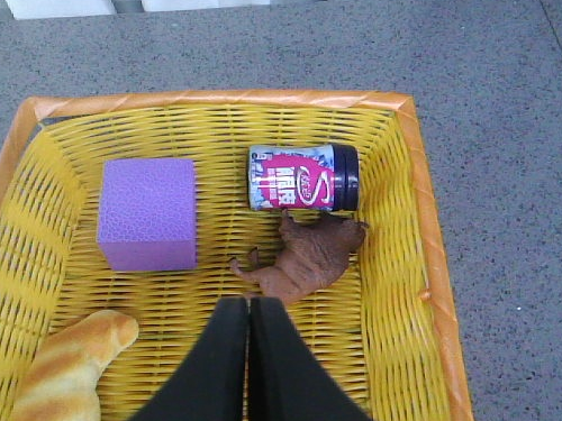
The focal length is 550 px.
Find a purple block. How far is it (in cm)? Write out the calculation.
Position in the image: (147, 216)
Opposite edges: (145, 158), (147, 269)
Size in pixels = √((147 − 145)² + (269 − 158)²) = 111 px
Actual size ≈ 7.7 cm
Distance from the camera = focal length × actual size ÷ size in pixels = 550 × 7.7 ÷ 111 = 38.2 cm
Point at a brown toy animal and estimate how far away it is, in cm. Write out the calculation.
Position in the image: (313, 261)
Opposite edges: (262, 289), (341, 218)
Size in pixels = √((341 − 262)² + (289 − 218)²) = 106 px
Actual size ≈ 7.6 cm
Distance from the camera = focal length × actual size ÷ size in pixels = 550 × 7.6 ÷ 106 = 39.4 cm
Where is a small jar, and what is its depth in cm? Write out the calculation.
Position in the image: (295, 177)
Opposite edges: (248, 177), (357, 177)
Size in pixels = 357 − 248 = 109 px
Actual size ≈ 7.6 cm
Distance from the camera = focal length × actual size ÷ size in pixels = 550 × 7.6 ÷ 109 = 38.3 cm
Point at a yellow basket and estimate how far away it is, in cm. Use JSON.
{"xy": [380, 329], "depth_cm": 35.7}
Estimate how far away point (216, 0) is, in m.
0.544
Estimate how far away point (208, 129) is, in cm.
41.8
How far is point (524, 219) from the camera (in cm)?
41.8
